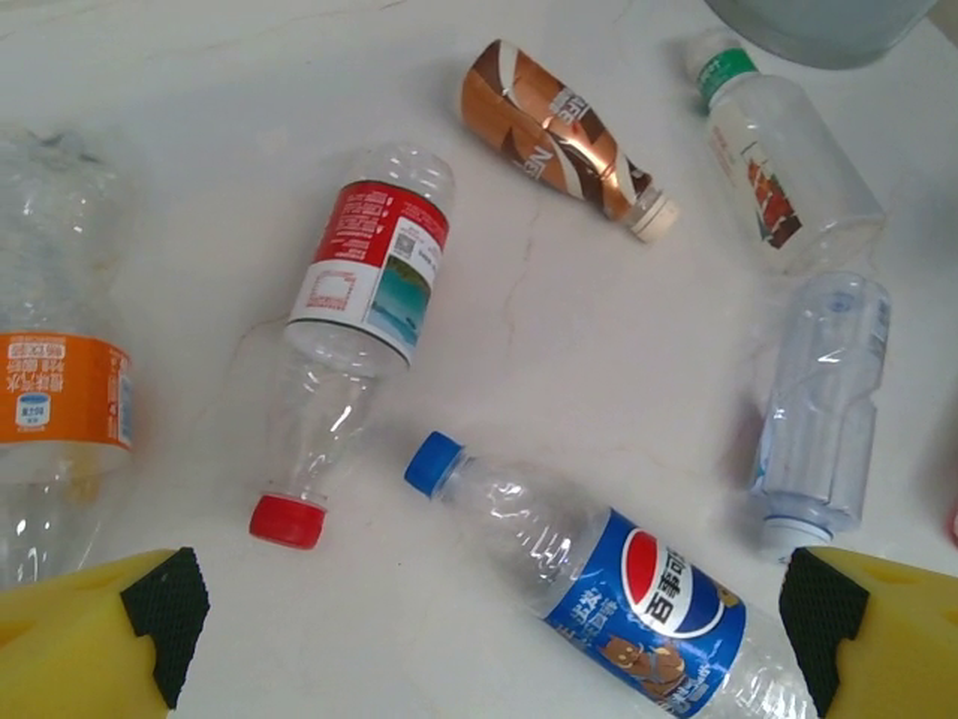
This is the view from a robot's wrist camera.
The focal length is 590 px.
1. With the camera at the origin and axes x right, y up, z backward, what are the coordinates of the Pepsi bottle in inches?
2.6, -4.3, -10.2
